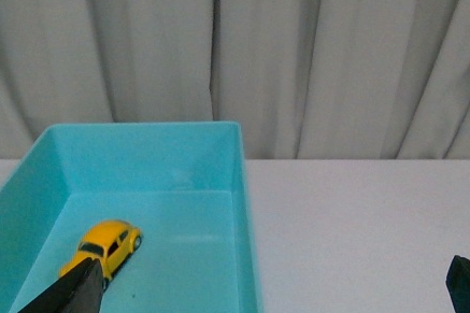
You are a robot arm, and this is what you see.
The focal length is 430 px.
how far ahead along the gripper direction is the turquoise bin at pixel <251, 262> 16.1 cm
